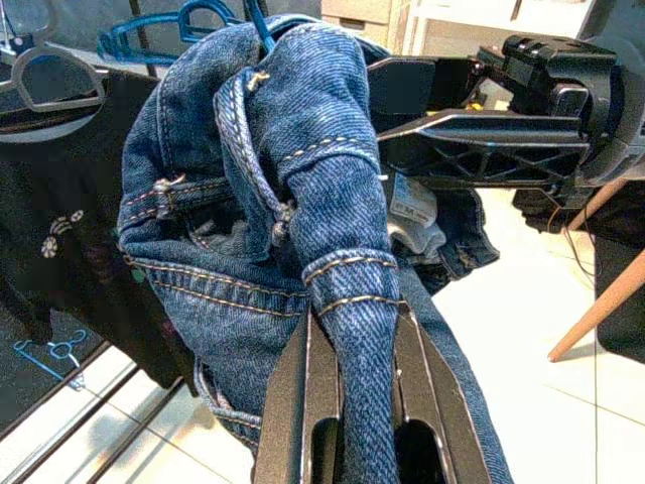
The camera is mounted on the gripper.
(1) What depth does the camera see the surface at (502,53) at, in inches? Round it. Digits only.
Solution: 7
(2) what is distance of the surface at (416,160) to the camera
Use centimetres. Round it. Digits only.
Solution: 13
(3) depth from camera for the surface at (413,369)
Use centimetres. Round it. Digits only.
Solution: 7
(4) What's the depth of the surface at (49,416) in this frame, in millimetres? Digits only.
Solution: 857
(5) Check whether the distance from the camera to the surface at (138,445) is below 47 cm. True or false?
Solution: False.
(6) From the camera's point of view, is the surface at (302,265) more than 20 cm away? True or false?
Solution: False.
